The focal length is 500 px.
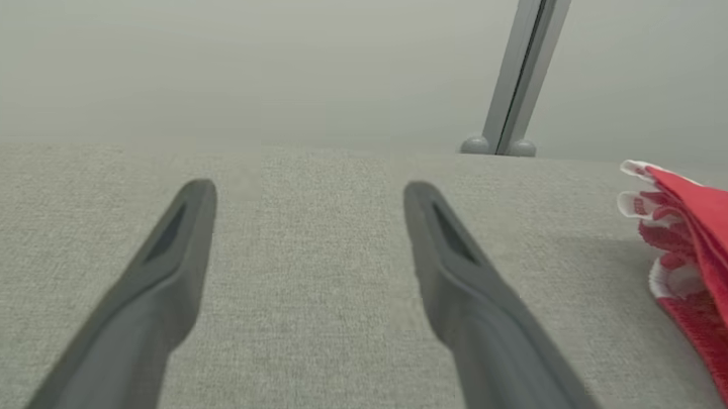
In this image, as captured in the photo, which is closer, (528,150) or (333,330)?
(333,330)

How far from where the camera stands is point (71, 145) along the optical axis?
0.39 meters

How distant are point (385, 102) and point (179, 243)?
2.072 ft

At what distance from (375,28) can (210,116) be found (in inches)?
10.30

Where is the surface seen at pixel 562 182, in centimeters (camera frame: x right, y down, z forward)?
(15.8, -1.9, 40.8)

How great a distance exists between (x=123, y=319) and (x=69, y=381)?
0.01 metres

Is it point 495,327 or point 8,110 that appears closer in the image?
point 495,327

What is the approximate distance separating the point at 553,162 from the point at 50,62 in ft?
2.08

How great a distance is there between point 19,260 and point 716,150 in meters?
0.91

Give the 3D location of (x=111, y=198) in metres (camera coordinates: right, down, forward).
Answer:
(-0.169, -0.004, 0.321)

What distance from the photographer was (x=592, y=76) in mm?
697

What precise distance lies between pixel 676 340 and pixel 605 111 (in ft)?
1.79

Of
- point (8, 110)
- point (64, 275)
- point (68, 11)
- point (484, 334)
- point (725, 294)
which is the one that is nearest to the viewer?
point (484, 334)

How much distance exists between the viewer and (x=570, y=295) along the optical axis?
0.930ft

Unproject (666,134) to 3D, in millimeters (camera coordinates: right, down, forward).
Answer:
(453, -106, 762)

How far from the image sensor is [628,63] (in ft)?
2.26

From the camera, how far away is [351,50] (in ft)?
2.12

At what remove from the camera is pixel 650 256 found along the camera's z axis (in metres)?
0.32

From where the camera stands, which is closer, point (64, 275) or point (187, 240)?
point (187, 240)

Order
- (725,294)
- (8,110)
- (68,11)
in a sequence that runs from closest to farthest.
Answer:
(725,294) < (68,11) < (8,110)

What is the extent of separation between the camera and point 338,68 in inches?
25.89

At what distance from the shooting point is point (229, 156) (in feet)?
1.28

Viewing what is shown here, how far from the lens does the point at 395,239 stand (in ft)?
1.02
